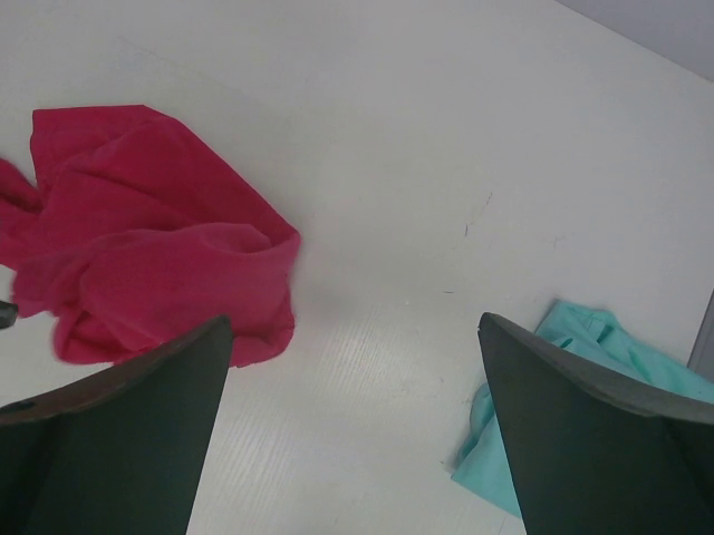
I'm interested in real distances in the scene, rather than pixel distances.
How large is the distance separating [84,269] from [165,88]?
216mm

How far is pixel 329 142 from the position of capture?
0.450 metres

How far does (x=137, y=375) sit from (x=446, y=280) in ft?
1.285

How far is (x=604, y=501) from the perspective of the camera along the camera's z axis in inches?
2.97

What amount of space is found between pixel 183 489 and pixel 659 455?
10.4cm

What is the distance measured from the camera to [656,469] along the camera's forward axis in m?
0.062

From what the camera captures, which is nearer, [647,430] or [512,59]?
[647,430]

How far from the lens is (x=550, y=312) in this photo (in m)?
0.461

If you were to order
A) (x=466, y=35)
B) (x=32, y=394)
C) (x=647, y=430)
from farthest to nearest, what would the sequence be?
(x=466, y=35) → (x=32, y=394) → (x=647, y=430)

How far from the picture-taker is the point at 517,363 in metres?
0.117

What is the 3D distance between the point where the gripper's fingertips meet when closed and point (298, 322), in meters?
0.295

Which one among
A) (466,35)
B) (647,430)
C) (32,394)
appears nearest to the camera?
(647,430)

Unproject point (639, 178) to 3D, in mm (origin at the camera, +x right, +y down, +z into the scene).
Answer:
(319, -107, 488)

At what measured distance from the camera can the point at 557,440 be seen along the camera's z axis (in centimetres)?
9.3

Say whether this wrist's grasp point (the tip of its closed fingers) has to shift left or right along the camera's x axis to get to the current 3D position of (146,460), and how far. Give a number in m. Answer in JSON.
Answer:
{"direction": "left", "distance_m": 0.043}

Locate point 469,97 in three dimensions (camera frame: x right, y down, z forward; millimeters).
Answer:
(120, -191, 471)

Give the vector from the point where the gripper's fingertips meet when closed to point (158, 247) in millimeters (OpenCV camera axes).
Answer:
(-150, -37, 179)

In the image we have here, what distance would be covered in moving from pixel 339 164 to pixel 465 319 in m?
0.208

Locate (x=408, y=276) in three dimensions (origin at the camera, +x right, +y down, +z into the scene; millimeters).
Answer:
(52, 4, 452)

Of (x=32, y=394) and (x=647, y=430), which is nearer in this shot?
(x=647, y=430)

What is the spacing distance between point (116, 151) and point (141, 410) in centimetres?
38.5

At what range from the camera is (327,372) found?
17.22 inches

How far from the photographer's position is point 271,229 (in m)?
0.432

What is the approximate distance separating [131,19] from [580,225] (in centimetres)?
51.8

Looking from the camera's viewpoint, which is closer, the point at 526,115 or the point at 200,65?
the point at 200,65

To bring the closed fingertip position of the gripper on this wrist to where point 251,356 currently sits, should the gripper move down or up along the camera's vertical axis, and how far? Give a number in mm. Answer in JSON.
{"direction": "down", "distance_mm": 58}

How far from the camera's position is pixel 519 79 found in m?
0.478
